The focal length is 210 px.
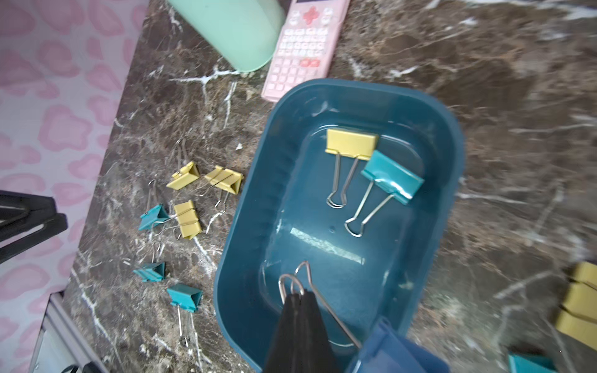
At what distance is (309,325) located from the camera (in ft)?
0.237

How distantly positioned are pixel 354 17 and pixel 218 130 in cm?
23.5

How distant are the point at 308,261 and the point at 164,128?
1.144 ft

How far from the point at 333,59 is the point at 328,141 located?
104mm

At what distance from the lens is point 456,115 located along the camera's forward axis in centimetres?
20.0

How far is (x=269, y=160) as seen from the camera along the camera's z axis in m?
0.220

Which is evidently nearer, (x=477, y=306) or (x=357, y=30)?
(x=477, y=306)

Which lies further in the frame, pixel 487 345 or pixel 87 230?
pixel 87 230

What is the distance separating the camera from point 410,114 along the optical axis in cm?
17.4

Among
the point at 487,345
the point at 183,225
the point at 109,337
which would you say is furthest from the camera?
the point at 109,337

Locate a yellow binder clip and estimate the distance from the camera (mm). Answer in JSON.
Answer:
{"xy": [352, 143], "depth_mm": 223}

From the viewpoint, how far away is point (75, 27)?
41.6cm

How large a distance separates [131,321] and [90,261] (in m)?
0.180

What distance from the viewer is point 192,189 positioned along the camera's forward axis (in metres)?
0.338

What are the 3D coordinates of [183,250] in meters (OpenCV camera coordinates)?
(-0.176, 0.093, 0.328)

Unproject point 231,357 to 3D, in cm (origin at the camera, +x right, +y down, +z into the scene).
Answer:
(-8.3, 20.5, 26.9)

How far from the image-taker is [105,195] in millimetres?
445

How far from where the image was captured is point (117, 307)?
0.380 meters
